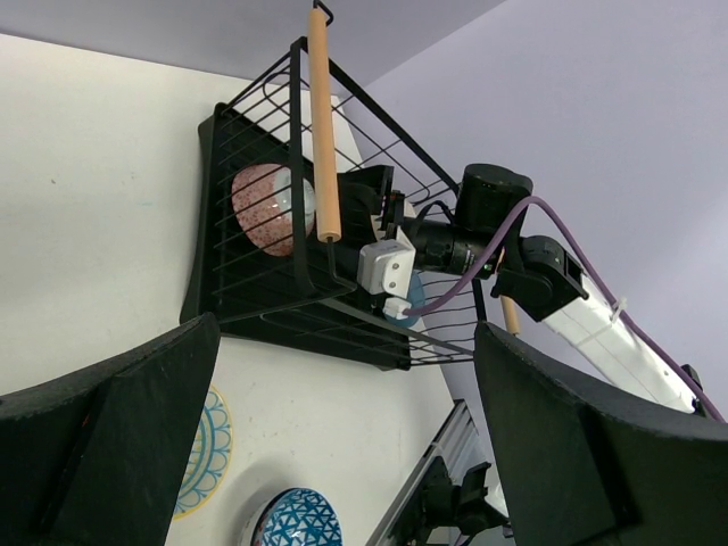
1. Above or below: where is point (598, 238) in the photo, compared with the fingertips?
above
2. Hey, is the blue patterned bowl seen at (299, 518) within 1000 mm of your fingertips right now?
yes
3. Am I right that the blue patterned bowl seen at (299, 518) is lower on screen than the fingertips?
yes
